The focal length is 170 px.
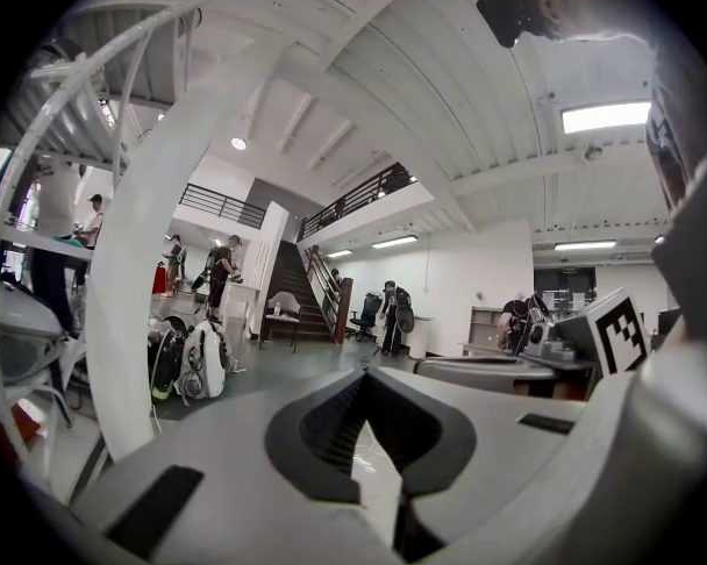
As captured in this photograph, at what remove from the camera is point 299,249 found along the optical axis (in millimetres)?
5296

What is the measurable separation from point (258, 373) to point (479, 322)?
113.42 inches

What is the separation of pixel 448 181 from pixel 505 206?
105.9cm

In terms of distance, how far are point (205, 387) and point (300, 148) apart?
241.23 inches

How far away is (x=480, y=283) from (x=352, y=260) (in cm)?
332.1

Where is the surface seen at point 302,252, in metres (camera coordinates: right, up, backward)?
(-1.508, 0.889, -5.086)

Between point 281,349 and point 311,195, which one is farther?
point 311,195

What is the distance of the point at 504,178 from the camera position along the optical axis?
55.09 inches

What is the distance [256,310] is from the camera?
224.2cm

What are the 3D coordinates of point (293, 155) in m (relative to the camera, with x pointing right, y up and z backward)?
(-1.944, 4.148, -4.825)

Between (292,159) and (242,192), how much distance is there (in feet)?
6.54

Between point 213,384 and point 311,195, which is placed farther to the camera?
point 311,195

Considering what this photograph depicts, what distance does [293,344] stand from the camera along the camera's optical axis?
233.0cm

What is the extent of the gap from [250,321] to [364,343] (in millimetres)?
2117

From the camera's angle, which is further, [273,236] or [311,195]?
[311,195]

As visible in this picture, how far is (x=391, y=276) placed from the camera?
3.85m

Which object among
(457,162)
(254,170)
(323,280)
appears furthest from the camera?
(254,170)

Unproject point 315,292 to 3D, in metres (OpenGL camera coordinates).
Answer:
(-0.927, -0.242, -4.241)

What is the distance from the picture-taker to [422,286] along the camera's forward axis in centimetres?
322.9

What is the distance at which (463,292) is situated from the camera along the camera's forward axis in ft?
8.57

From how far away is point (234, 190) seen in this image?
4521mm

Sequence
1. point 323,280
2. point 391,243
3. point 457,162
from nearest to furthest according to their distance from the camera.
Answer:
point 457,162 → point 391,243 → point 323,280

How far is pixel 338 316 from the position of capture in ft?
9.85
